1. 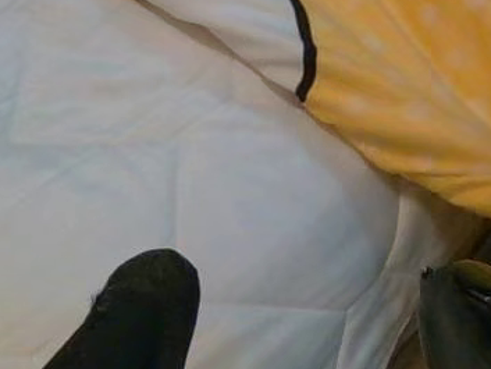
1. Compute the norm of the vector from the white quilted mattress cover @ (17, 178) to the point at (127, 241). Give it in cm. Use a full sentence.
The white quilted mattress cover @ (17, 178) and the point at (127, 241) are 6.9 centimeters apart.
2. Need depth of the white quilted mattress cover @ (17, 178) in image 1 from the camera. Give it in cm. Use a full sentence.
From the lens, the white quilted mattress cover @ (17, 178) in image 1 is about 28.6 centimeters away.
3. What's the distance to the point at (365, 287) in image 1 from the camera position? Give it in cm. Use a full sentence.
The distance from the camera to the point at (365, 287) in image 1 is 29.1 centimeters.
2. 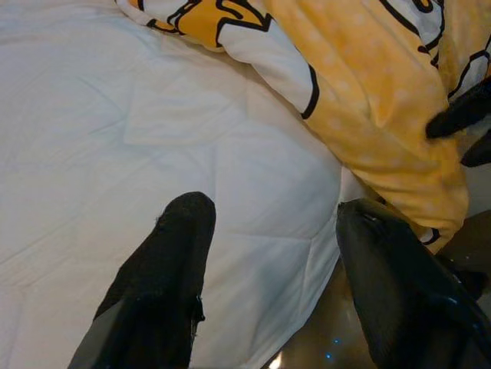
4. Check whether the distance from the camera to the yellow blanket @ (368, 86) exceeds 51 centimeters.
No.
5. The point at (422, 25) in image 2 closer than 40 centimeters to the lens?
Yes.
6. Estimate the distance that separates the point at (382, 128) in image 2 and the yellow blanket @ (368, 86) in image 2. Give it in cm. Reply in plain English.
Straight-line distance, the point at (382, 128) in image 2 to the yellow blanket @ (368, 86) in image 2: 4.3 centimeters.
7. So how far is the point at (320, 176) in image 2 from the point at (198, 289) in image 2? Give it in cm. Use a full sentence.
The Euclidean distance from the point at (320, 176) in image 2 to the point at (198, 289) in image 2 measures 21.8 centimeters.
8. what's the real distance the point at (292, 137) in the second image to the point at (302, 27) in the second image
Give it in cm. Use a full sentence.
Measured in 3D, the distance from the point at (292, 137) in the second image to the point at (302, 27) in the second image is 10.8 centimeters.
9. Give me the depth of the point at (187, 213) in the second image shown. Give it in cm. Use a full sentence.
Relative to the camera, the point at (187, 213) in the second image shown sits at a depth of 8.6 centimeters.
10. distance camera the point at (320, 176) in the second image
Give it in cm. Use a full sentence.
The scene depth at the point at (320, 176) in the second image is 28.3 centimeters.
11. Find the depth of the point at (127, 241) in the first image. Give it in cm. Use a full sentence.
In camera coordinates, the point at (127, 241) in the first image has a depth of 26.5 centimeters.
